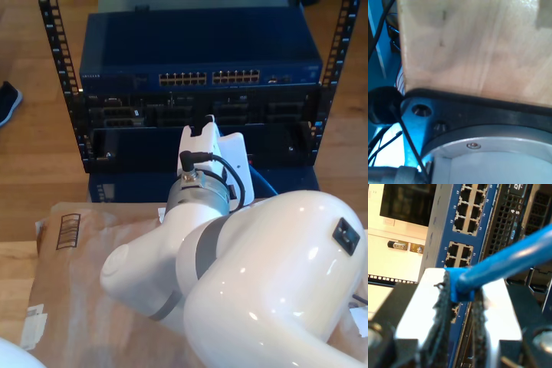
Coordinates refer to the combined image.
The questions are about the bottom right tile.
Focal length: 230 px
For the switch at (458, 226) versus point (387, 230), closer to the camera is the switch at (458, 226).
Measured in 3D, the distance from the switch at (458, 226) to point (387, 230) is 267.7 cm.
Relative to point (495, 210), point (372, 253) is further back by 258.4 cm.
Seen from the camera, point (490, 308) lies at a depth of 7.8 cm.
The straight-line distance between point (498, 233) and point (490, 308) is 17.1 cm.
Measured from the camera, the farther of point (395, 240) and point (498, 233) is point (395, 240).
